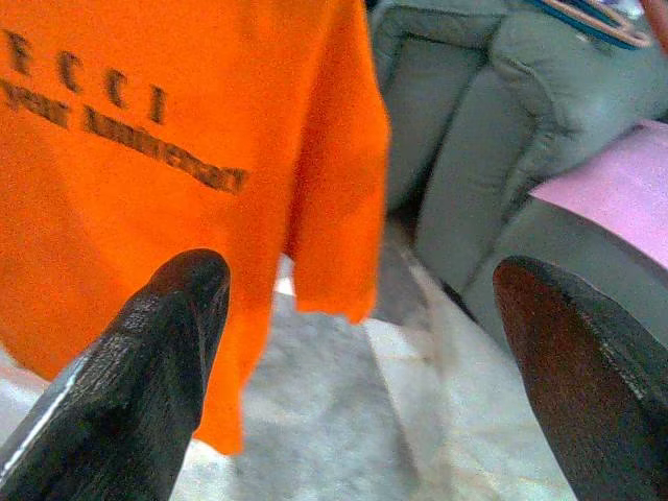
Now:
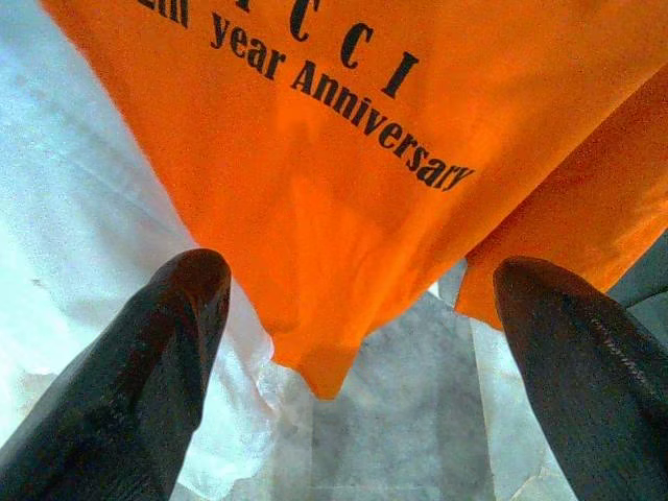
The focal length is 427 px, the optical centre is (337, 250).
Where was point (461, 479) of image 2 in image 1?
[384, 462]
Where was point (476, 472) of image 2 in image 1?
[395, 451]
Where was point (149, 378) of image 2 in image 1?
on the gripper
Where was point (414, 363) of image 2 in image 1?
[319, 372]
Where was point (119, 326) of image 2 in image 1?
on the gripper
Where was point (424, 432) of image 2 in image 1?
[340, 431]
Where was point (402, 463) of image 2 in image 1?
[326, 466]
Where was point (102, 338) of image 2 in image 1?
on the gripper
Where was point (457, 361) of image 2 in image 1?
[357, 359]
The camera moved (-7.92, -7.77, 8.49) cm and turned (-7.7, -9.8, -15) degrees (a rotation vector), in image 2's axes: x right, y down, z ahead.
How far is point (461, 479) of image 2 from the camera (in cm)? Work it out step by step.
Match in image 1: (384, 462)
Lens distortion: small
Without the rotation = (384, 462) rotated by (7.7, 9.8, 15) degrees = (406, 413)
Parallax in y = 413 - 479 = -66 px
Pixels from centre = 413 - 250 = 163 px
Depth = (focal length × move down - pixels from centre × move ahead) / parallax = (427 × (-7.77) - 163 × 8.49) / (-66) = (-3317.79 - 1383.87) / (-66) = -4701.66 / (-66) = 71.2 cm
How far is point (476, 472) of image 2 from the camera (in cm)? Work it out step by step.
Match in image 1: (395, 451)
Lens distortion: small
Without the rotation = (395, 451) rotated by (7.7, 9.8, 15) degrees = (420, 407)
Parallax in y = 407 - 472 = -65 px
Pixels from centre = 407 - 250 = 157 px
Depth = (focal length × move down - pixels from centre × move ahead) / parallax = (427 × (-7.77) - 157 × 8.49) / (-65) = (-3317.79 - 1332.93) / (-65) = -4650.72 / (-65) = 71.5 cm
